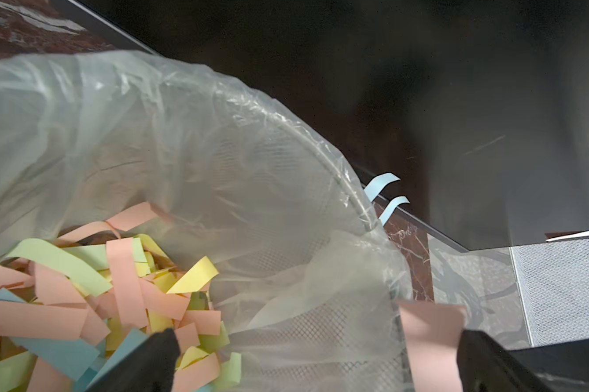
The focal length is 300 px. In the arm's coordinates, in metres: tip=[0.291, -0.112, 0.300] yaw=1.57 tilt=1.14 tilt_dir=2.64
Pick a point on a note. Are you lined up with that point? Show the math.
Note: pixel (32, 249)
Spot straight below the gripper: (115, 338)
Error right in the image ≈ -0.067 m
Error up in the image ≈ 0.050 m
Image right, in the arm's axes = (cos(yaw), sin(yaw)) = (cos(1.57), sin(1.57)) = (0.001, 1.000)
Image up, in the arm's axes = (-sin(yaw), cos(yaw)) = (-1.000, 0.001)
Move = error right × image right + error up × image up = -0.067 × (0.001, 1.000) + 0.050 × (-1.000, 0.001) = (-0.050, -0.067) m
Goal = tip + move = (0.291, -0.112) + (-0.050, -0.067) = (0.241, -0.179) m
Length of the move = √((-0.050)² + (-0.067)²) = 0.084 m
Lined up (within 0.02 m)? 0.084 ≥ 0.02, so no
